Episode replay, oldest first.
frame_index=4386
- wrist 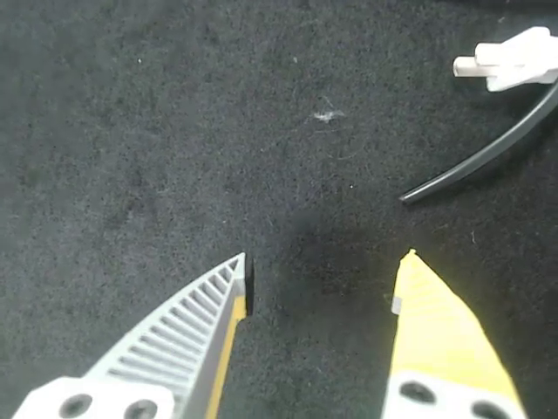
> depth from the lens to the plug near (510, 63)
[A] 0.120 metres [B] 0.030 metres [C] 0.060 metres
A
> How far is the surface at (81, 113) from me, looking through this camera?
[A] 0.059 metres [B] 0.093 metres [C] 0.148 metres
C
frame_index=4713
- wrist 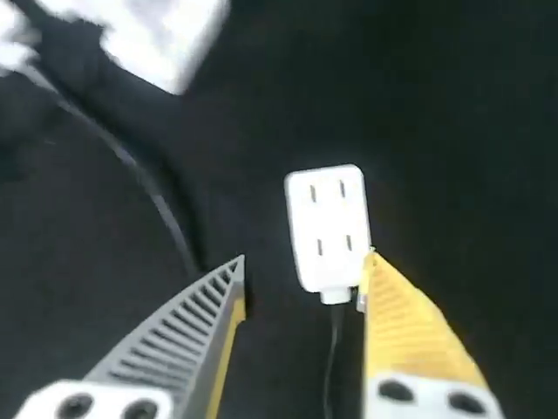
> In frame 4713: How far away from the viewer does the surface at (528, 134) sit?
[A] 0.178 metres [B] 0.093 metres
A
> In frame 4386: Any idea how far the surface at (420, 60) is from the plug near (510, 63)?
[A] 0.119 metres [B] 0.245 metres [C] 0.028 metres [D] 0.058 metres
C
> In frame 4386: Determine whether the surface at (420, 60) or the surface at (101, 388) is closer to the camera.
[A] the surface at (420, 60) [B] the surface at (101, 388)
B
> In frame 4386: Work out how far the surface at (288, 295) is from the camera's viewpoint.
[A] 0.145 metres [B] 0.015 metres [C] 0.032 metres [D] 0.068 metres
A
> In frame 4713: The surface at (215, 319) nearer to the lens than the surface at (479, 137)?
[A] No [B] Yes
B
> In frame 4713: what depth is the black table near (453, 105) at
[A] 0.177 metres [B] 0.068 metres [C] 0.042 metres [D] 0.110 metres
A
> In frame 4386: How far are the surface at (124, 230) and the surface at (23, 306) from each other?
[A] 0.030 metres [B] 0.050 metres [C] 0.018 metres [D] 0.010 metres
B
